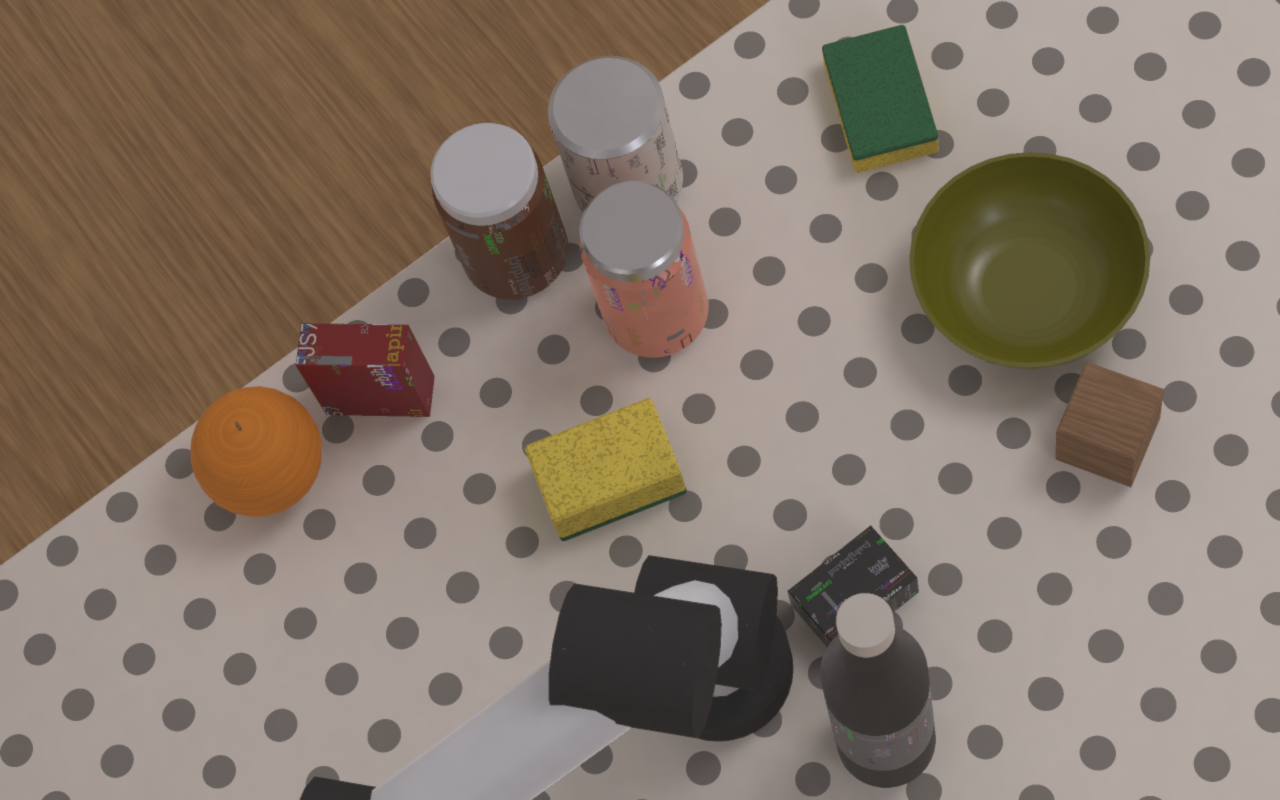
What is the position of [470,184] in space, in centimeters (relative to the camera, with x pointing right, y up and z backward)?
(-10.5, 13.4, -166.8)

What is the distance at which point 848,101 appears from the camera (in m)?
1.767

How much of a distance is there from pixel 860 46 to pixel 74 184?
1345 mm

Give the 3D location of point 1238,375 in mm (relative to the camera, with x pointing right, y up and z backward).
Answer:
(374, 15, -1684)

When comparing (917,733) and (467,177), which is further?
(467,177)

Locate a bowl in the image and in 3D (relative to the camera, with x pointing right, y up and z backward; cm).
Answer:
(1029, 260), at (25.0, 9.0, -172.8)

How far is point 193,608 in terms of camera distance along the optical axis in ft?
5.630

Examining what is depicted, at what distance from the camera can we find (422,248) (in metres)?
2.810

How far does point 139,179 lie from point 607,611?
5.424 feet

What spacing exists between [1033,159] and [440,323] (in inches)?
15.73

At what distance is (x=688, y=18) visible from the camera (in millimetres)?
2875

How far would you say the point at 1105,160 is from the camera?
5.752 ft

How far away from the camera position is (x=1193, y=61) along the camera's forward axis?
1773 millimetres

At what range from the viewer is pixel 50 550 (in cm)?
174.5

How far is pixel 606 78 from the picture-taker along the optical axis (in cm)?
169.9

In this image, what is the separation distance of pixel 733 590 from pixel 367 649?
0.905ft

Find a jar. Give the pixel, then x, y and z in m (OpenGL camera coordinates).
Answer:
(499, 211), at (-0.087, 0.116, -1.660)

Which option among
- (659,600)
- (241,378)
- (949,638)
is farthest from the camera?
(241,378)

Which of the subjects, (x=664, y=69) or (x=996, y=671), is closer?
(x=996, y=671)
